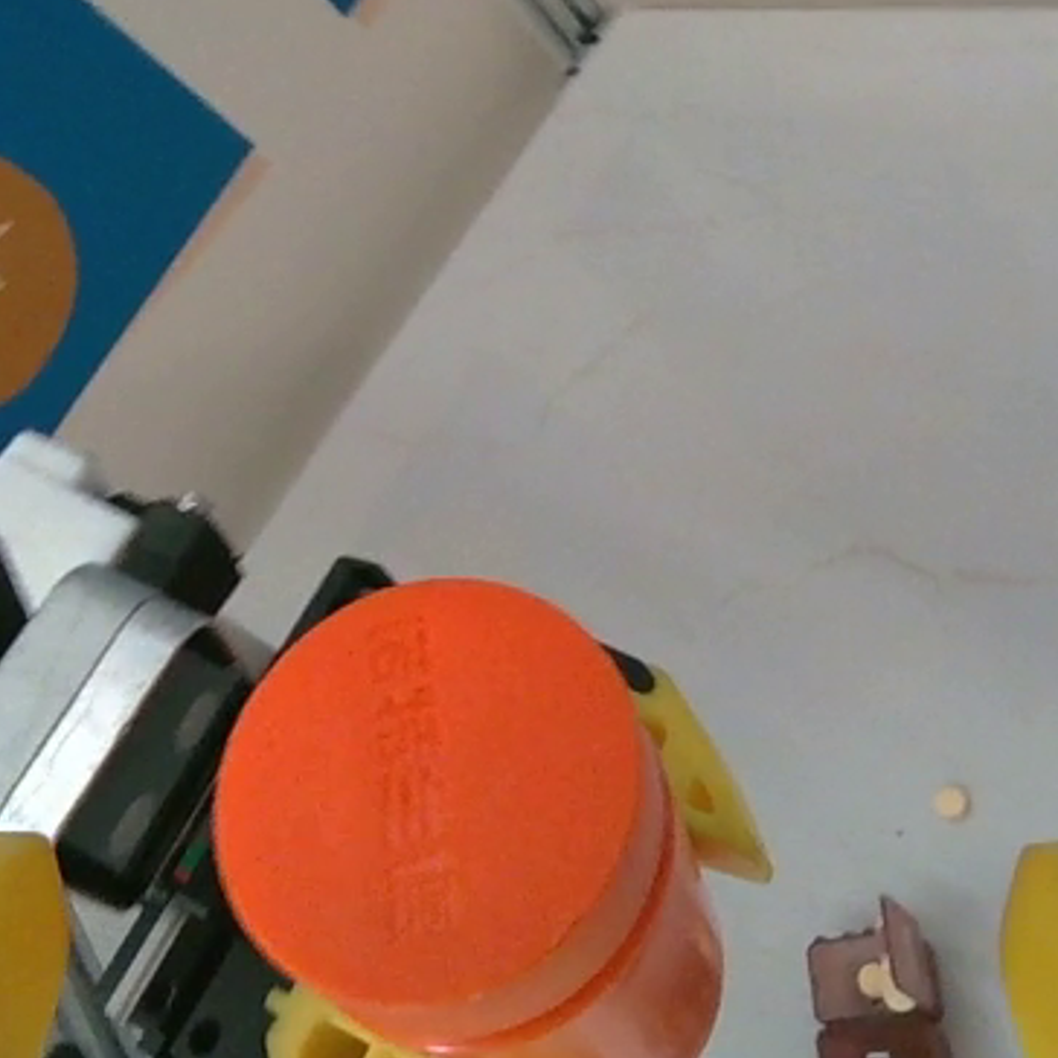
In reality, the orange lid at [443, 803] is 1.8 inches wide.
